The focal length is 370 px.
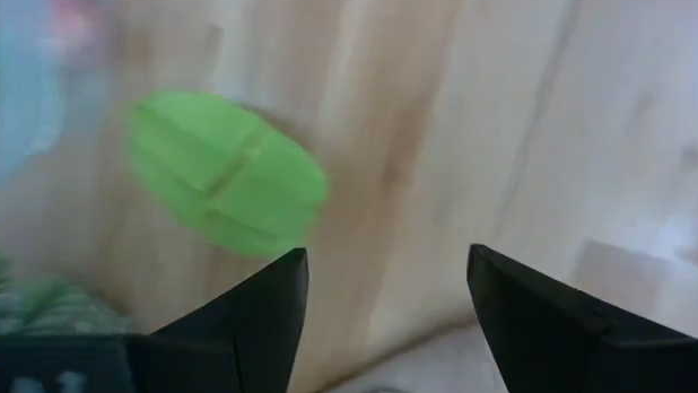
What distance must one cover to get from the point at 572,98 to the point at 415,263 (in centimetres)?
9.9

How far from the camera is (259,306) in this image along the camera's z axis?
7.0cm

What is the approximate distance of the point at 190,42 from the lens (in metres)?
0.148

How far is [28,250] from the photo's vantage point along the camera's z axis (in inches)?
6.31

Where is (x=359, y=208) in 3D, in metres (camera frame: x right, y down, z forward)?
(0.005, 0.005, 0.162)

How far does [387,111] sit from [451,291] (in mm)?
88

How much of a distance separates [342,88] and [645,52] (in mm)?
131

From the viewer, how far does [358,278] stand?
0.168 metres

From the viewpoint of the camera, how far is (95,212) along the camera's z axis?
15.8 cm

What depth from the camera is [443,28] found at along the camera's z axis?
0.150 m

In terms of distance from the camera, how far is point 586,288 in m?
0.172

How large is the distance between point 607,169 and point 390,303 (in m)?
0.115

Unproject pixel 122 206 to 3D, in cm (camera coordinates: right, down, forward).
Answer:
(-9.8, 0.4, 15.8)

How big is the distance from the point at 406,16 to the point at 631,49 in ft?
0.322

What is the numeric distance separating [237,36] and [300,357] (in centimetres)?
14.5

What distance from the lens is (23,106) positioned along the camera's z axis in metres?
0.148

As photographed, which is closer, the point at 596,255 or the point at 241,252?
the point at 241,252

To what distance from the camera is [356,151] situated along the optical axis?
6.21 inches

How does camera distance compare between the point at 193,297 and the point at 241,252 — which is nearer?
the point at 241,252

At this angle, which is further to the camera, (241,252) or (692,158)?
(692,158)

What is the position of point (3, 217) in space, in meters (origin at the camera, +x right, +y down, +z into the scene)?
(-0.148, 0.009, 0.157)
